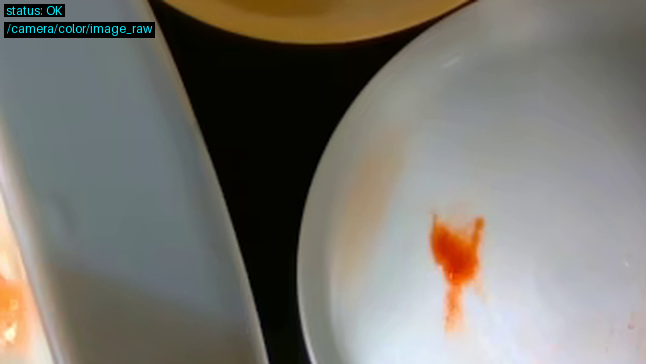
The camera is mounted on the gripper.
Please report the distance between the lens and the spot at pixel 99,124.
approximately 6.8 cm
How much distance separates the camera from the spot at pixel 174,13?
approximately 22.7 cm
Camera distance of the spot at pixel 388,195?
approximately 22.9 cm
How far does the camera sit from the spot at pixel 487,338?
approximately 23.0 cm
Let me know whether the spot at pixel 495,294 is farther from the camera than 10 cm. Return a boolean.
true
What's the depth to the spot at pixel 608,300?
approximately 22.9 cm
